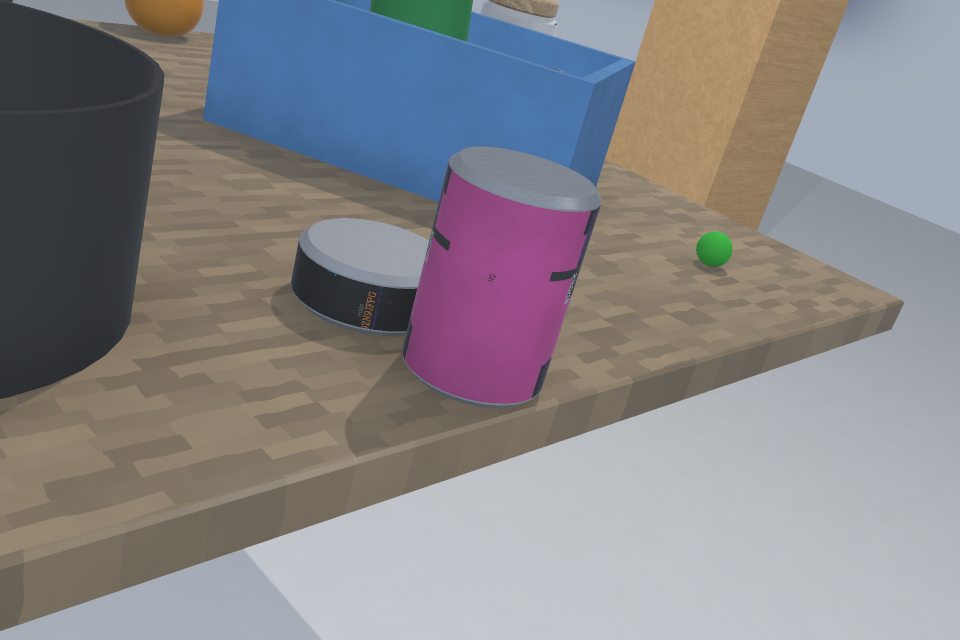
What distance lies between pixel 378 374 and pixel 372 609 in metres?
0.964

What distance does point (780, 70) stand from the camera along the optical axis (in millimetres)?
3048

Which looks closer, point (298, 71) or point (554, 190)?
point (554, 190)

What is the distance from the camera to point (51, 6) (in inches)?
167.02

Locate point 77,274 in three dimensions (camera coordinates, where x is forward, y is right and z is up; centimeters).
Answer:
(36.6, -15.8, 1.8)

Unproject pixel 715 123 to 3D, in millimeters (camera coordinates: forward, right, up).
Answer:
(3054, 771, 643)

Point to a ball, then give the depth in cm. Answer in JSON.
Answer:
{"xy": [714, 249], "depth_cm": 73.2}

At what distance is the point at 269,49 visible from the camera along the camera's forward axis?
2.371 ft

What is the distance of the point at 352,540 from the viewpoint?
1.455m

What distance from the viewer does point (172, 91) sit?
2.667 ft

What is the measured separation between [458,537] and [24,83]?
3.865ft

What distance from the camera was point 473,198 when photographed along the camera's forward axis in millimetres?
412

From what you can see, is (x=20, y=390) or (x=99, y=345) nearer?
(x=20, y=390)

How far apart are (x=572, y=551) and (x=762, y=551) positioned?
39.3 cm

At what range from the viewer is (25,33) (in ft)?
1.505

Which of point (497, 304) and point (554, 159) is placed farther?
point (554, 159)

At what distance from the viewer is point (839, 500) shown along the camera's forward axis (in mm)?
1963

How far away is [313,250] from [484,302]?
11.1cm
